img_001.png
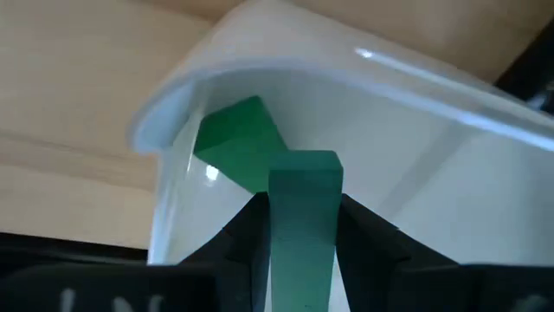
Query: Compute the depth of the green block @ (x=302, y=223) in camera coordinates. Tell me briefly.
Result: The depth is 9.4 centimetres.
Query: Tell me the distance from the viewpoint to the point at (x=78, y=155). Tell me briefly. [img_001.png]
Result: Its depth is about 15.6 centimetres.
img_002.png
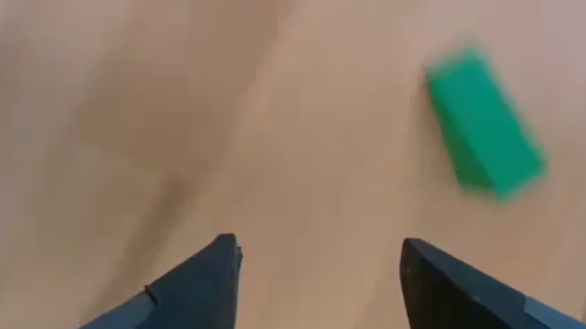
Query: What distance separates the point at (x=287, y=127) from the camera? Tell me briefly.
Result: 18.0 centimetres, roughly.
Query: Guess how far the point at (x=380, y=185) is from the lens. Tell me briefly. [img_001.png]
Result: Roughly 17.8 centimetres.
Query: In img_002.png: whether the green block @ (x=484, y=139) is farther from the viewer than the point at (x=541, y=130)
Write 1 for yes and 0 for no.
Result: 0
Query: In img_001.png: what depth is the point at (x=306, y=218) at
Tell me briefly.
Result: Estimated at 9.3 centimetres.
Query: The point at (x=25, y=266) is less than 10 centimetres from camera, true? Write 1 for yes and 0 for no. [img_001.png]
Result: 0
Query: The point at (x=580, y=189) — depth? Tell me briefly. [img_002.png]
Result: It's about 24.5 centimetres away.
